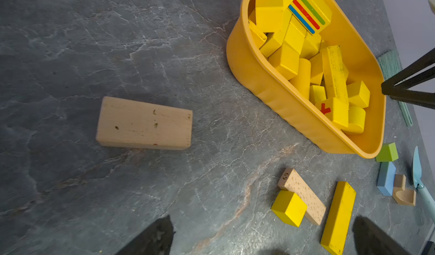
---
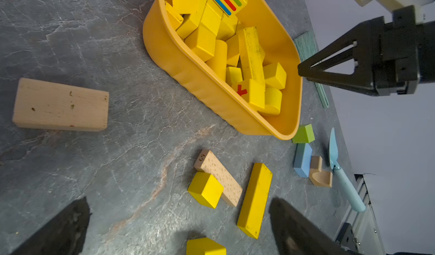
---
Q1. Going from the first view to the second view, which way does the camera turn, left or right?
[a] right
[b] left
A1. a

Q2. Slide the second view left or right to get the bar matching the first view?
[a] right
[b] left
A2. a

